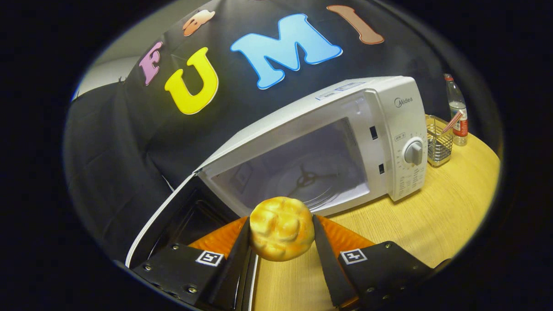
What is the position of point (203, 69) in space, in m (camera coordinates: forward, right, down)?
(0.488, -0.319, -0.426)

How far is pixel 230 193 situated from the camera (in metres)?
0.284

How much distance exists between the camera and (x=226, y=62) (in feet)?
1.534

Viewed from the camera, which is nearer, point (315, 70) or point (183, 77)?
point (315, 70)

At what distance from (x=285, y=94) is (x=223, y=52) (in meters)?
0.348

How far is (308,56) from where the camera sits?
414mm

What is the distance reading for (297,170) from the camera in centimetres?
42.5

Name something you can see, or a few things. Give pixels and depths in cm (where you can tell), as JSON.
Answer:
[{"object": "round white dial", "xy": [414, 152]}, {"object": "turntable hub", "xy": [307, 178], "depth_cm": 37.5}, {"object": "white microwave", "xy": [351, 125], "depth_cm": 17.1}, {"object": "round golden bun", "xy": [282, 228], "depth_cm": 11.0}, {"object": "clear plastic bottle", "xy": [457, 109]}, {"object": "counter", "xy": [425, 222]}]

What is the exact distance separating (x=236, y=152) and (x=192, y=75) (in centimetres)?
60.7

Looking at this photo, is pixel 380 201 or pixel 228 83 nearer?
pixel 380 201

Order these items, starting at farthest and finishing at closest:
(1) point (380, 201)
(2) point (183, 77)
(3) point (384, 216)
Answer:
(2) point (183, 77)
(1) point (380, 201)
(3) point (384, 216)

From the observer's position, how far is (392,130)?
0.458 feet

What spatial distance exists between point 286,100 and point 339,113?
1.306ft

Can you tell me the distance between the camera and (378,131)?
6.59 inches

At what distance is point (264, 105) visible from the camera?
1.768 ft

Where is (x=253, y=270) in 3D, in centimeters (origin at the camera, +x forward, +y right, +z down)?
(21.9, -5.2, 27.2)

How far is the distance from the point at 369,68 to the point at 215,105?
63.3 cm

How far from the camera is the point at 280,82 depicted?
48.8 centimetres
